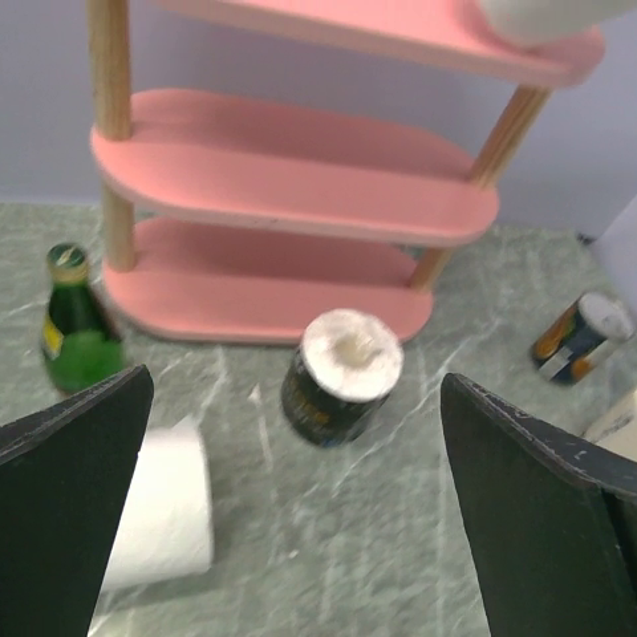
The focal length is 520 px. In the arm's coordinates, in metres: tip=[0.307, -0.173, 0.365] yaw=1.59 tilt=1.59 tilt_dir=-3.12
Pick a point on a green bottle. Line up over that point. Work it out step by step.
Green bottle: at (81, 339)
Spot straight below the gripper: (193, 624)
Error right in the picture ≈ -0.126 m
Error up in the picture ≈ 0.176 m
Picture right, in the arm's axes = (cos(yaw), sin(yaw)) = (cos(1.59), sin(1.59)) = (-0.019, 1.000)
Picture up, in the arm's axes = (-sin(yaw), cos(yaw)) = (-1.000, -0.019)
Move = error right × picture right + error up × picture up = -0.126 × (-0.019, 1.000) + 0.176 × (-1.000, -0.019) = (-0.174, -0.129) m
Goal = tip + move = (0.307, -0.173) + (-0.174, -0.129) = (0.133, -0.302) m
Length of the move = √((-0.174)² + (-0.129)²) = 0.217 m
Lined up before the move (within 0.02 m)? 0.217 ≥ 0.02, so no
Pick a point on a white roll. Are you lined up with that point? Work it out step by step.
White roll: at (163, 538)
Spot straight below the gripper: (193, 624)
Error right in the picture ≈ -0.033 m
Error up in the picture ≈ 0.035 m
Picture right, in the arm's axes = (cos(yaw), sin(yaw)) = (cos(1.59), sin(1.59)) = (-0.019, 1.000)
Picture up, in the arm's axes = (-sin(yaw), cos(yaw)) = (-1.000, -0.019)
Move = error right × picture right + error up × picture up = -0.033 × (-0.019, 1.000) + 0.035 × (-1.000, -0.019) = (-0.034, -0.034) m
Goal = tip + move = (0.307, -0.173) + (-0.034, -0.034) = (0.273, -0.207) m
Length of the move = √((-0.034)² + (-0.034)²) = 0.048 m
Lined up (within 0.02 m)? 0.048 ≥ 0.02, so no
